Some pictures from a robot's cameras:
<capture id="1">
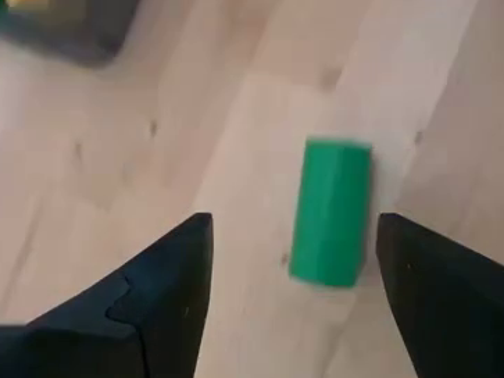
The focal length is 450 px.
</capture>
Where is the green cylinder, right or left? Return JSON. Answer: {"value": "right"}
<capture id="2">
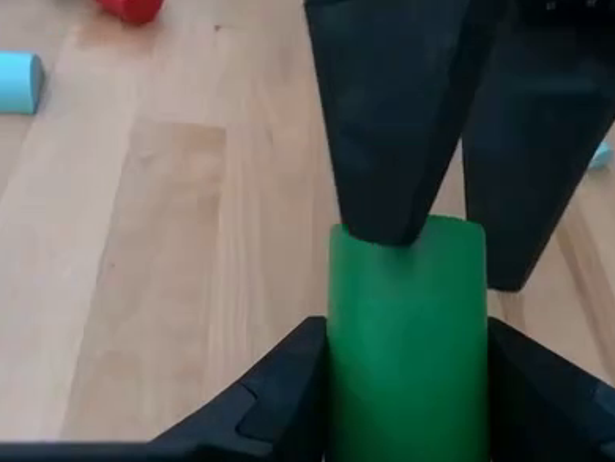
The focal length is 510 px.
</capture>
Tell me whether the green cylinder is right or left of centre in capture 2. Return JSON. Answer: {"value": "right"}
